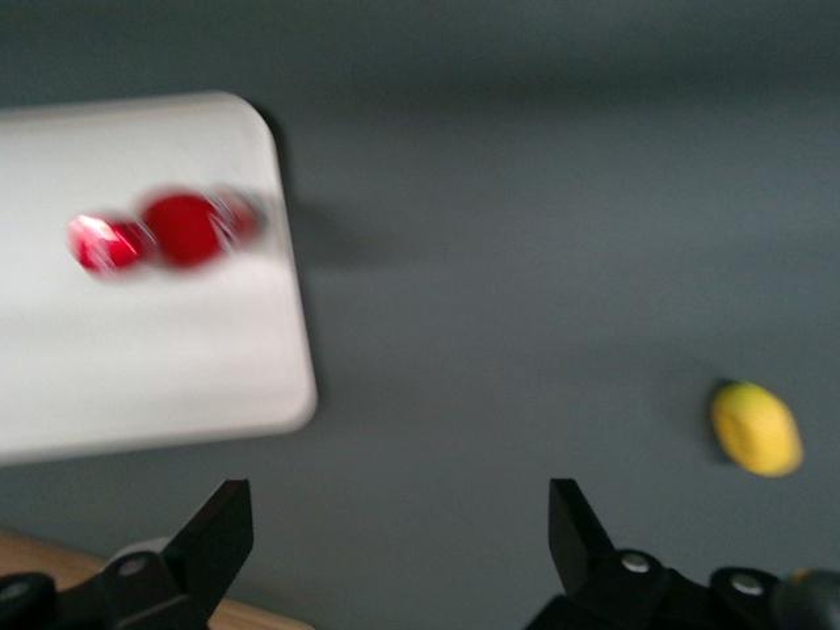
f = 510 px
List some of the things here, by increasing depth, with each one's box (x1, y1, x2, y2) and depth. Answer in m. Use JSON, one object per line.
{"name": "white tray", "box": [0, 94, 316, 463], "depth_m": 0.415}
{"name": "yellow lemon", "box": [710, 382, 803, 476], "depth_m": 0.421}

